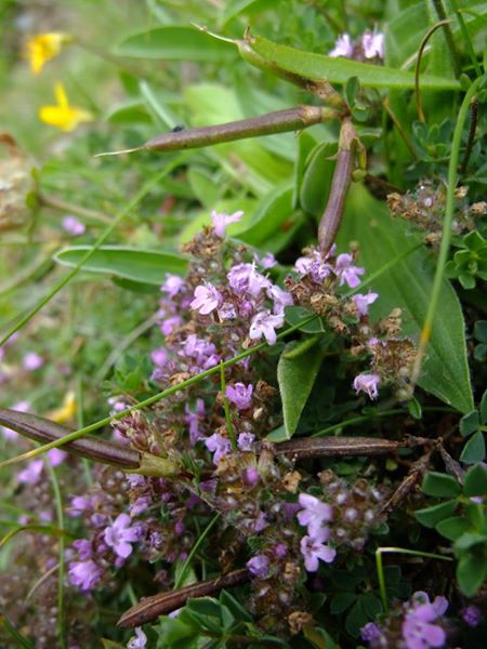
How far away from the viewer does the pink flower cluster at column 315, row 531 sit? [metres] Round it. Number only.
0.13

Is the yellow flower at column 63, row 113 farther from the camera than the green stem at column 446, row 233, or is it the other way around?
yellow flower

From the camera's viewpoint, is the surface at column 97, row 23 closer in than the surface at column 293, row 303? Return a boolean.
false

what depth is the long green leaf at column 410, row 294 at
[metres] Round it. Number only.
0.16

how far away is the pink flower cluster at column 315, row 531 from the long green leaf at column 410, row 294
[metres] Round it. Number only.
0.05

